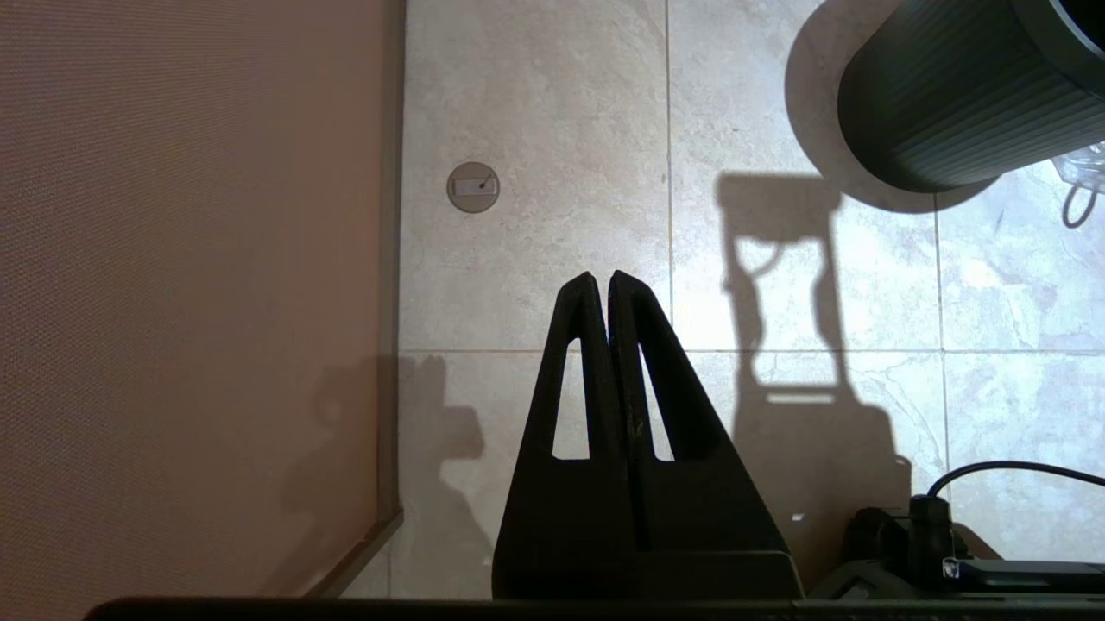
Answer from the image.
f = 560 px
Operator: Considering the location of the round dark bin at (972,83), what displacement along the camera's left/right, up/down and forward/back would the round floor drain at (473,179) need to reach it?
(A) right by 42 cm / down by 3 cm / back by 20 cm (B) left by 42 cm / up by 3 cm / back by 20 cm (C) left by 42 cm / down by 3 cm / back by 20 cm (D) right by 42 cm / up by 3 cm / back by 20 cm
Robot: (D) right by 42 cm / up by 3 cm / back by 20 cm
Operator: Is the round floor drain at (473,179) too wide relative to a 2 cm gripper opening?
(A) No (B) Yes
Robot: (B) Yes
